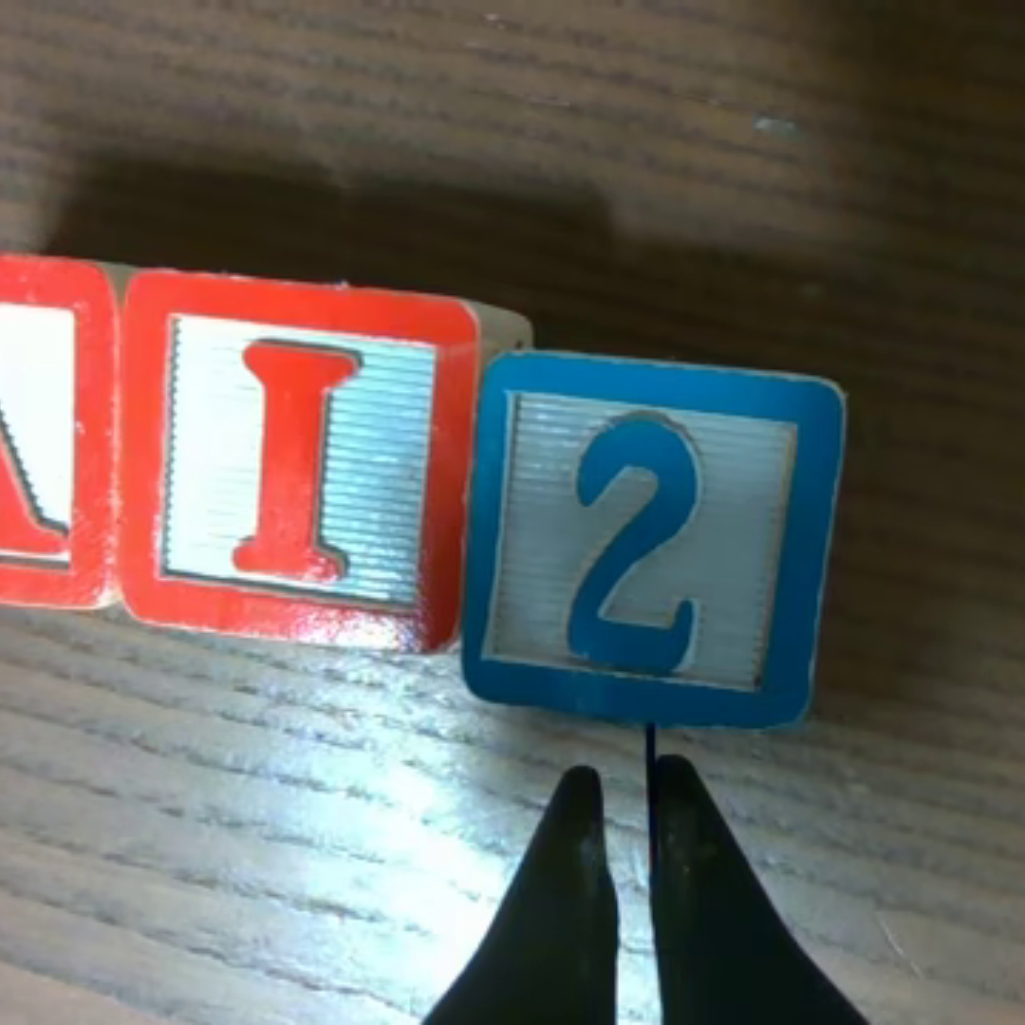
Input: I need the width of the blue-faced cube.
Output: Around 3.0 cm across.
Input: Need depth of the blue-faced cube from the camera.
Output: Approximately 7.6 cm.
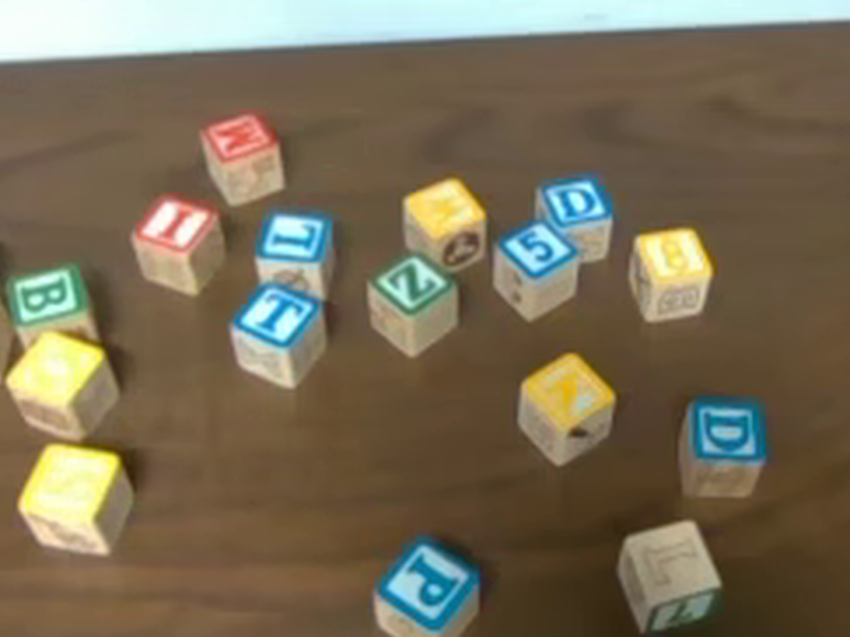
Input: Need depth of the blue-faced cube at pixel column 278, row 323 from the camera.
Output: Approximately 49.2 cm.
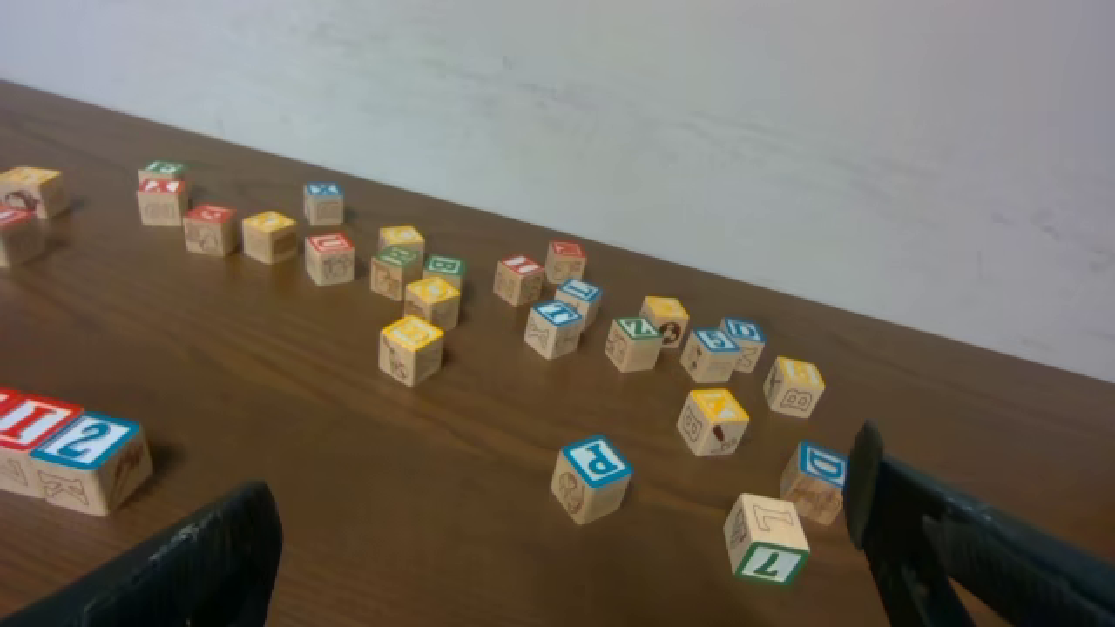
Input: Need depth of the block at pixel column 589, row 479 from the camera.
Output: Approximately 28.5 cm.
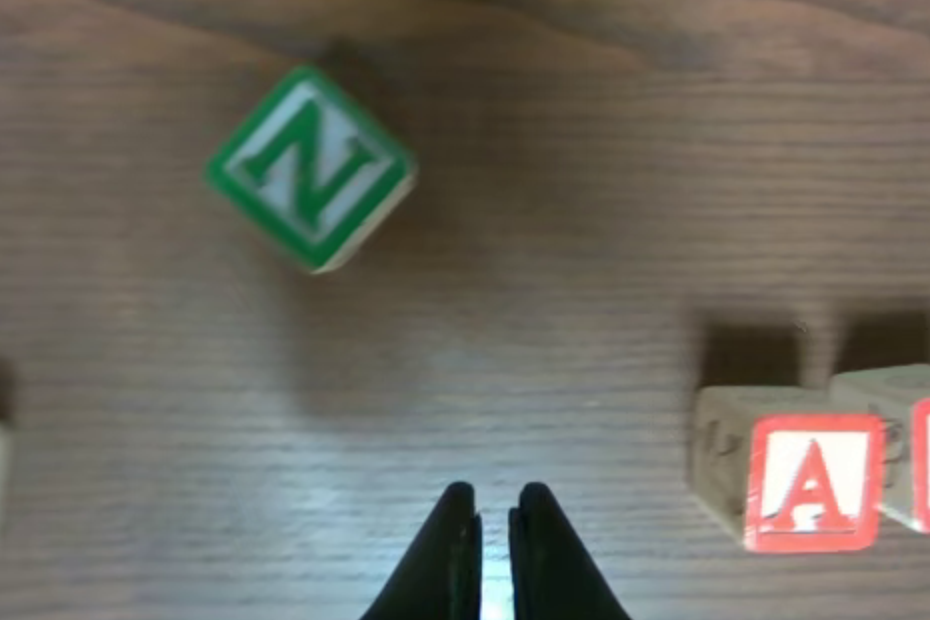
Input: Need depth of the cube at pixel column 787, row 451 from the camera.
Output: Approximately 13.7 cm.
